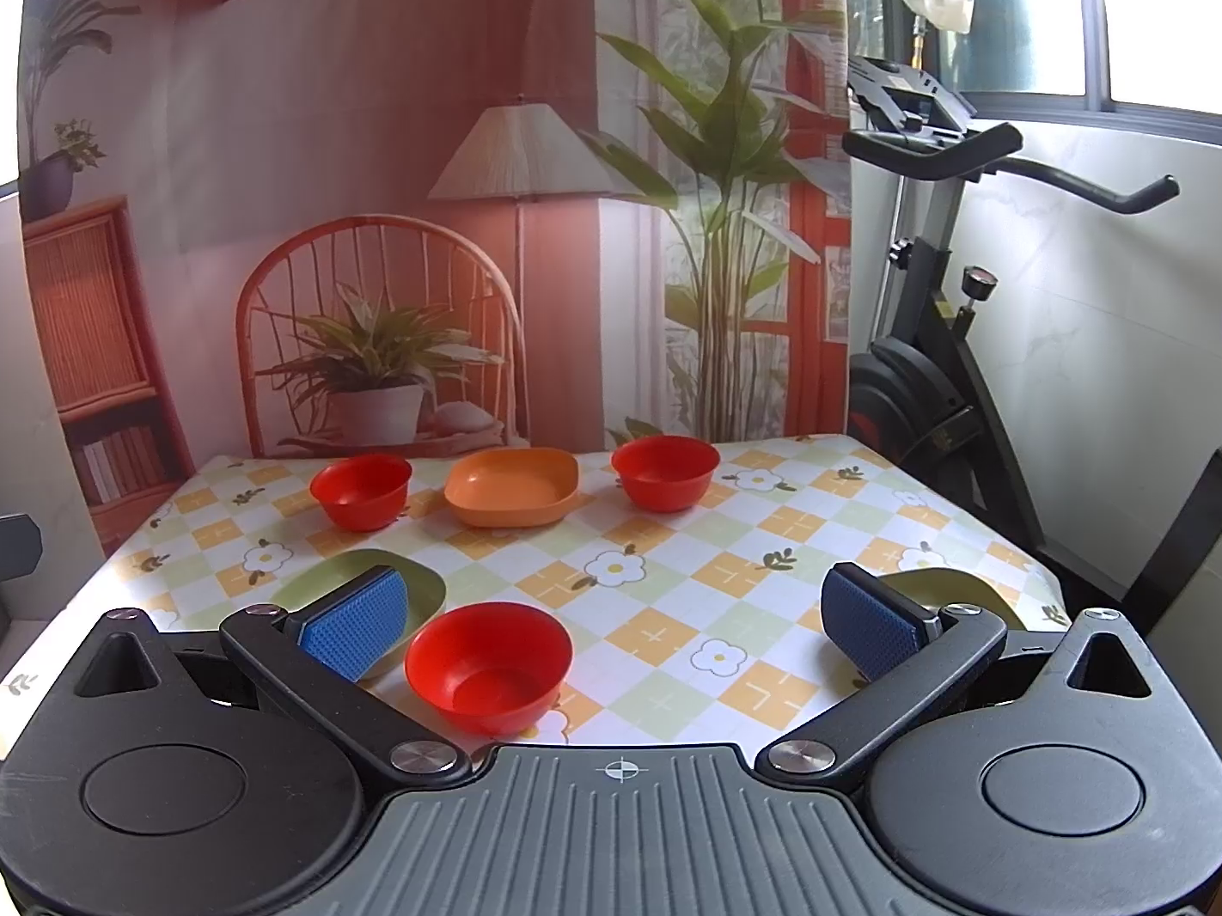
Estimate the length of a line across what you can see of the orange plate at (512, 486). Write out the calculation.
Real size: about 14.8 cm
Edges: (444, 487), (577, 487)
Apparent size = 577 - 444 = 133 px
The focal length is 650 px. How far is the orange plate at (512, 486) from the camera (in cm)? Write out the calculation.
Distance = focal length * real size / apparent size = 650 * 14.8 / 133 = 72.3 cm
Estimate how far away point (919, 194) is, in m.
1.233
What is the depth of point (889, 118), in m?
0.807
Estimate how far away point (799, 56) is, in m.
0.802
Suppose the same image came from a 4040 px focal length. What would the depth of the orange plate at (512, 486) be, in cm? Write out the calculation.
Distance = focal length * real size / apparent size = 4040 * 14.8 / 133 = 449.6 cm
